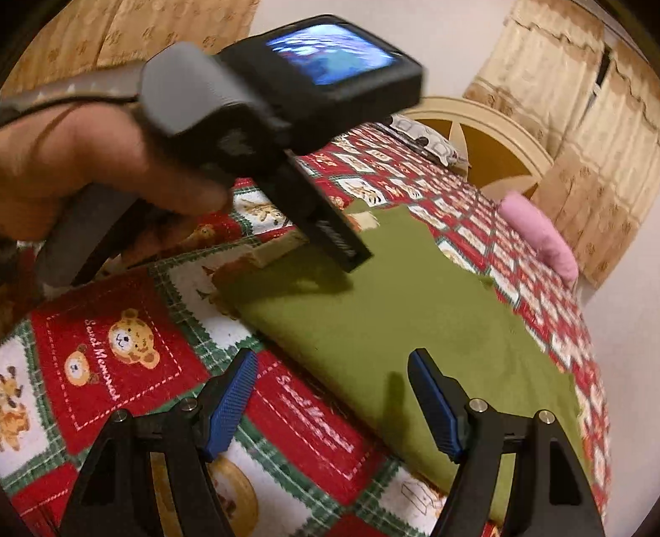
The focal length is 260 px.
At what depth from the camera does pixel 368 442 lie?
0.371 feet

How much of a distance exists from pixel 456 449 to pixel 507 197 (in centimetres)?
130.7

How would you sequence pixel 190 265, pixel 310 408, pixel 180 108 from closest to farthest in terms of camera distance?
1. pixel 180 108
2. pixel 310 408
3. pixel 190 265

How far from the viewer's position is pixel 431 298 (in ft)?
0.690

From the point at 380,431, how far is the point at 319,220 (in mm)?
111

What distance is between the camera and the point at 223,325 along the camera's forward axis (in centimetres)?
13.5

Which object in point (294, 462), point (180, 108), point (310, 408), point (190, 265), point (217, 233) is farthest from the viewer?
point (217, 233)

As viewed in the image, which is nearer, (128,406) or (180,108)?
(180,108)

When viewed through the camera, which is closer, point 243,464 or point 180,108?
point 180,108

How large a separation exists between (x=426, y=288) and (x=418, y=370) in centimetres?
12.9

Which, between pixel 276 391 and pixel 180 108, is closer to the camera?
pixel 180 108

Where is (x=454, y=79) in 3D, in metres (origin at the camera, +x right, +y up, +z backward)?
(0.857, 1.337, -1.286)

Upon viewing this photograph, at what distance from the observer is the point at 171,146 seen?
5.6 centimetres

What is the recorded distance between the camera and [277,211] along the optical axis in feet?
0.853

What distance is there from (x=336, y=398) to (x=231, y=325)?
0.072 metres

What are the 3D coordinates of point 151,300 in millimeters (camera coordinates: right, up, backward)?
(-105, -17, -125)

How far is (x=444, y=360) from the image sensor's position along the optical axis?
0.164m

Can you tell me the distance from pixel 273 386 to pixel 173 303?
0.249 ft

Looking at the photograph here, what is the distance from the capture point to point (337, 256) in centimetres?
13.7

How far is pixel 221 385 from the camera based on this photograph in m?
0.081

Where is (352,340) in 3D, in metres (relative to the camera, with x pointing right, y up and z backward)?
(0.013, -0.041, -0.143)

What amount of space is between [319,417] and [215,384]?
2.36 inches

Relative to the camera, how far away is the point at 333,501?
82mm
